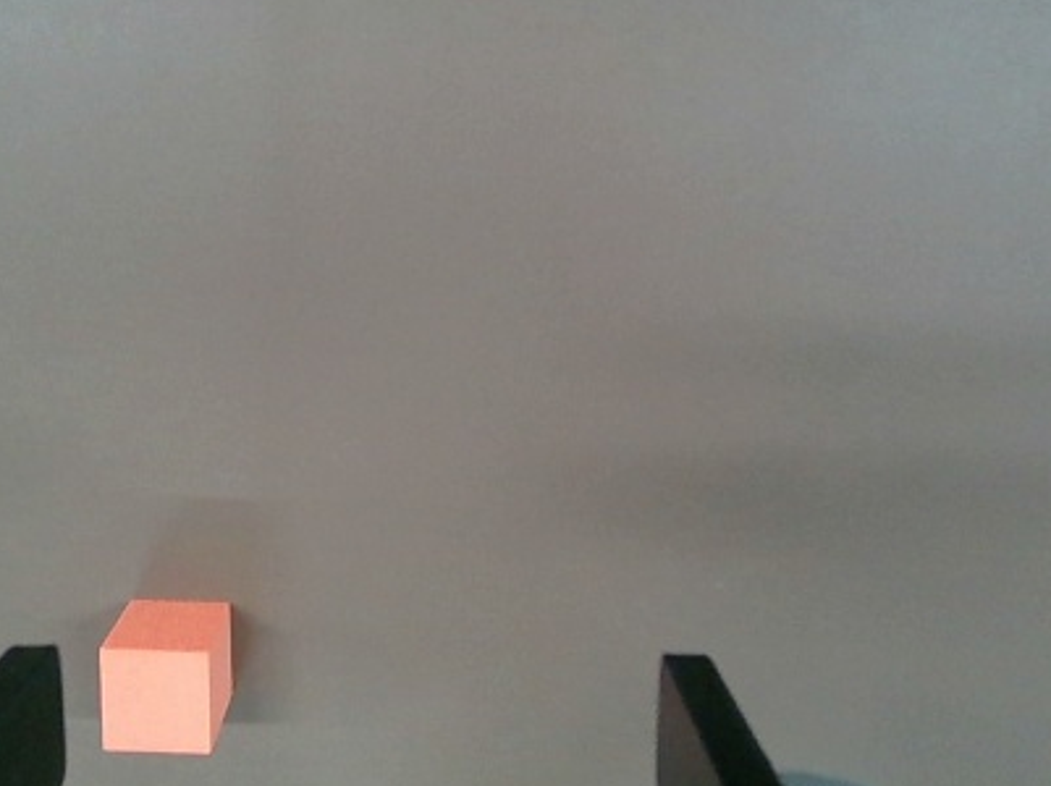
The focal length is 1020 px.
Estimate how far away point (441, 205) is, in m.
0.56
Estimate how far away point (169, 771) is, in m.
0.63
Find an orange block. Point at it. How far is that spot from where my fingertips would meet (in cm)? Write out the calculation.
Where the fingertips would meet: at (369, 671), depth: about 16.4 cm
Orange block: at (163, 658), depth: about 55.3 cm
Ahead = object depth - fingertip depth = 55.3 - 16.4 = 38.9 cm
Right of the fingertips: about -13.9 cm
Down from the fingertips: about 13.5 cm
Total distance = sqrt(ahead^2 + right^2 + down^2) = sqrt(38.9^2 + (-13.9)^2 + 13.5^2) = 43.5 cm
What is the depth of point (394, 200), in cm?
56.0
